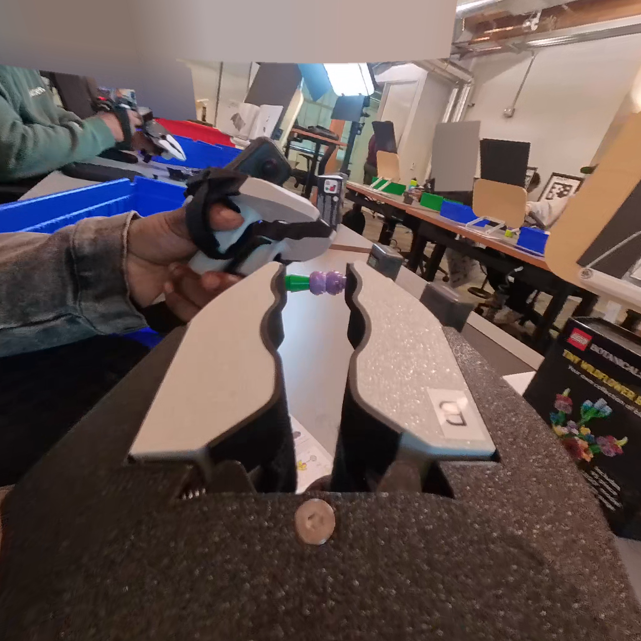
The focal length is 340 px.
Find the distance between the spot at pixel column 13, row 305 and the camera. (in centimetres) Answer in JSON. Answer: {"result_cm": 23.4}
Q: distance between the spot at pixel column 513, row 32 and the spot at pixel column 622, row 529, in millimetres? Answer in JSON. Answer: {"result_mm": 5141}
